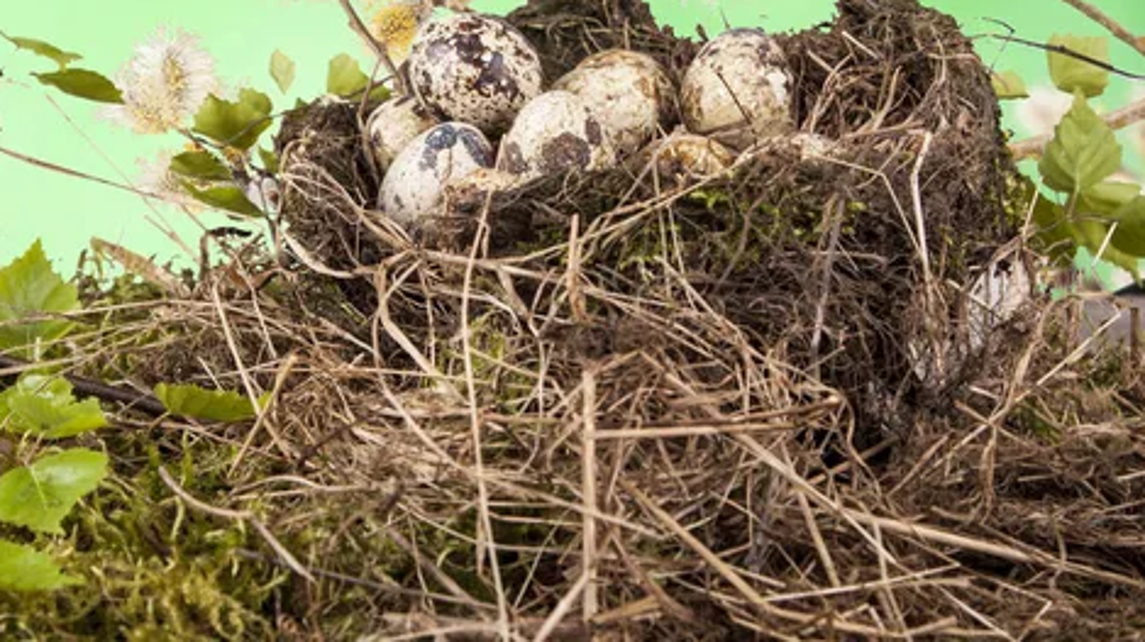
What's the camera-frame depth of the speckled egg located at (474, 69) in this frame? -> approx. 21.2 inches
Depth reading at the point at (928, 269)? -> approx. 18.8 inches
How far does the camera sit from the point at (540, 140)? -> approx. 20.1 inches
